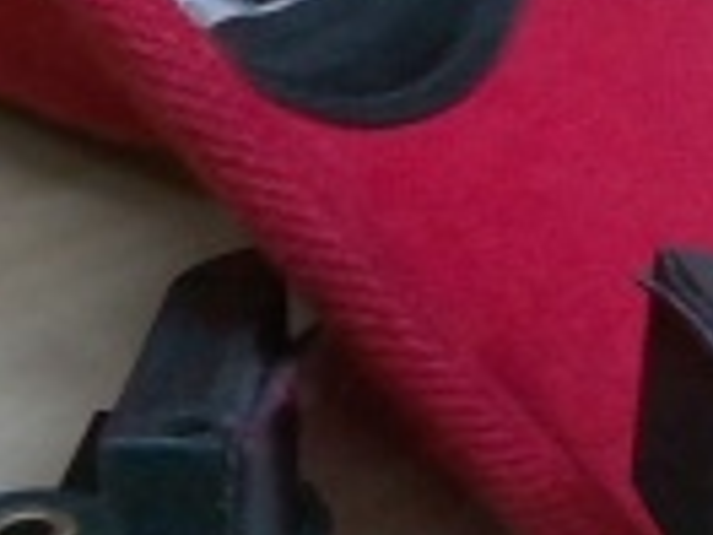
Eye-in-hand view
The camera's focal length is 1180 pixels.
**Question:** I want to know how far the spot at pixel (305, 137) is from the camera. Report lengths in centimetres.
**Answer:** approximately 17.6cm

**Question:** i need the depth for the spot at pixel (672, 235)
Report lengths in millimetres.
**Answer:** approximately 181mm

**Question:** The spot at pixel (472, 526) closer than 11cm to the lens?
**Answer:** no

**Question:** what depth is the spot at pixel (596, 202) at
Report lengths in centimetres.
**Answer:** approximately 18.1cm

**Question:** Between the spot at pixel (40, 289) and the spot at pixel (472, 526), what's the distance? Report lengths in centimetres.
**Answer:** approximately 6.6cm

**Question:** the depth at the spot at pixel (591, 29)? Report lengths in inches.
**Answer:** approximately 7.9in

